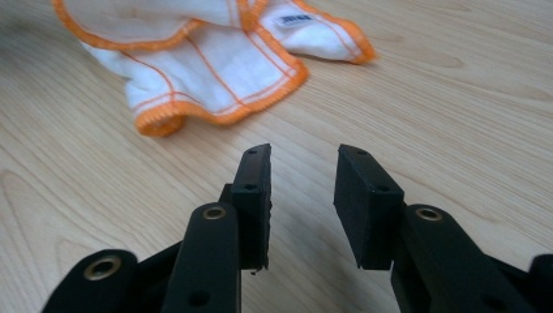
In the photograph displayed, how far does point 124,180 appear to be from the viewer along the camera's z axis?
14.4cm

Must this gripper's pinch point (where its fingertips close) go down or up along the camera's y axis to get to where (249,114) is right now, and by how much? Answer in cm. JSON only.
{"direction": "up", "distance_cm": 3.1}

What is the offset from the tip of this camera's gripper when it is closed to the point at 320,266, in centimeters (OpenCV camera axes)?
(0.9, 3.9, 0.5)

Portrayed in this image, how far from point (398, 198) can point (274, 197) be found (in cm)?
7.2

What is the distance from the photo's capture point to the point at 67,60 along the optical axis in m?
0.199

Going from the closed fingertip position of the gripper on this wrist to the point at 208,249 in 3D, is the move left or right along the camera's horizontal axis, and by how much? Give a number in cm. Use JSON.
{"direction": "left", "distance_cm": 2.3}

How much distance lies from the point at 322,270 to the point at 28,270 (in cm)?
12.6

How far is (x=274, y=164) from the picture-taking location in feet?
0.476

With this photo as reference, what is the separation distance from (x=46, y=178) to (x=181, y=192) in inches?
2.93

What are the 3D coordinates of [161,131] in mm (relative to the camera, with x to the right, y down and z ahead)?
(-62, -13, 152)

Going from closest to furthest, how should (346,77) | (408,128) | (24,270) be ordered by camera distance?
(24,270) → (408,128) → (346,77)

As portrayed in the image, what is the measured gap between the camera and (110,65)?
0.162m

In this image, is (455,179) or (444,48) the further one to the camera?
(444,48)

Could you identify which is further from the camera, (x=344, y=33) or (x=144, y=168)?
(x=344, y=33)

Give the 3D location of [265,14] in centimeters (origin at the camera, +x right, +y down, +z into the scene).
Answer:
(-0.7, -9.4, 18.8)

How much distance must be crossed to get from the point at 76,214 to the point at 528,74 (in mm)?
265

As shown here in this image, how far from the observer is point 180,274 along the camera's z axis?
51 millimetres

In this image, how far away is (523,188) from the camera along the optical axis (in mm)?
132

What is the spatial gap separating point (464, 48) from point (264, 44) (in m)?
0.134

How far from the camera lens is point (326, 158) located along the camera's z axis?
14.6cm

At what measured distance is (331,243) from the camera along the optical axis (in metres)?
0.123

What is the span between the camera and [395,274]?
0.071m

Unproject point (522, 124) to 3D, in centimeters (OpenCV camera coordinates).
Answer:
(13.4, -1.7, 15.2)

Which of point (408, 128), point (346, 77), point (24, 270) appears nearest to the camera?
point (24, 270)

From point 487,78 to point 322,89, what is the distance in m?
0.101

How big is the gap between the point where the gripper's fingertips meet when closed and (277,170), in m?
0.032

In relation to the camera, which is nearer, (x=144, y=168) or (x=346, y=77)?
(x=144, y=168)
